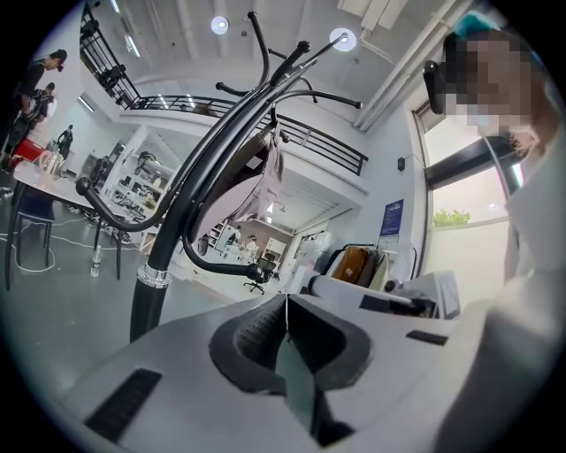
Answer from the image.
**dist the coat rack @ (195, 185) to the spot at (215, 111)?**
~381.1 cm

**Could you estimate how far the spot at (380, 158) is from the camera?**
~204.0 cm

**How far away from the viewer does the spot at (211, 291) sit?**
~231.5 cm

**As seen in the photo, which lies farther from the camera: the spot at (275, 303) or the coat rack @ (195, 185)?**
The coat rack @ (195, 185)

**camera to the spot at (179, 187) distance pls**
~15.8 cm

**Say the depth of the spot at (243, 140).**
~19.7 cm

